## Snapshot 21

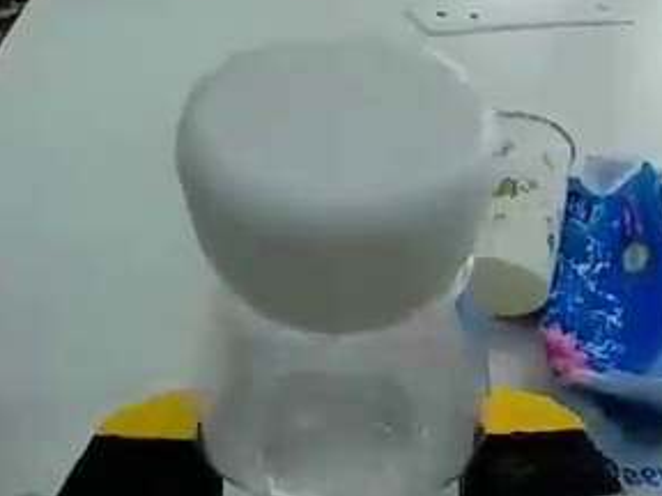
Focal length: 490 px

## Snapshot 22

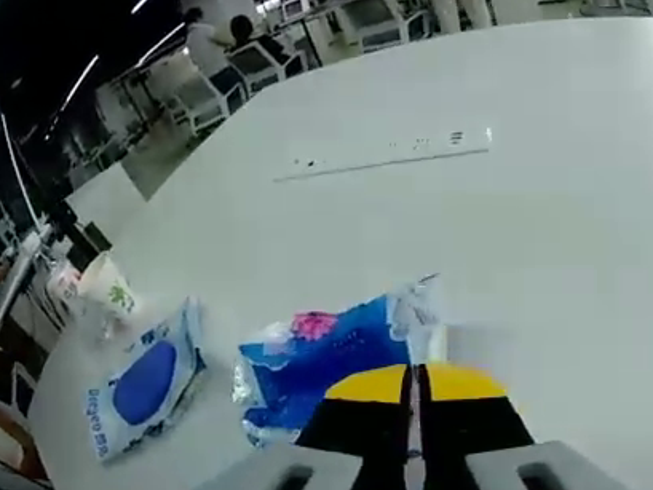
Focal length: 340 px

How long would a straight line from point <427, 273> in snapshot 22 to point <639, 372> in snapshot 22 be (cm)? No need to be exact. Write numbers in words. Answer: Sixteen centimetres.
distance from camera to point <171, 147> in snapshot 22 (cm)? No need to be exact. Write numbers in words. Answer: Four hundred fifty-four centimetres.
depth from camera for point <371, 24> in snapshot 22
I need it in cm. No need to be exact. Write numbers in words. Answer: Two hundred nineteen centimetres.
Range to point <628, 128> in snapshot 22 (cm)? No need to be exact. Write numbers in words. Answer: Twenty-three centimetres.
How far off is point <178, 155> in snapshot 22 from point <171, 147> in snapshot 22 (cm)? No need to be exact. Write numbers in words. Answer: Sixty-two centimetres.
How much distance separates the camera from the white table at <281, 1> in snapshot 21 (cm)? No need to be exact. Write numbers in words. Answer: Forty-five centimetres.
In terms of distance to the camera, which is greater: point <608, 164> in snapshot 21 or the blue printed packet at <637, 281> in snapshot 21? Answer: Point <608, 164> in snapshot 21.
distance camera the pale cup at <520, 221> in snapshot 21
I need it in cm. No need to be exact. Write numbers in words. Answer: Nineteen centimetres.
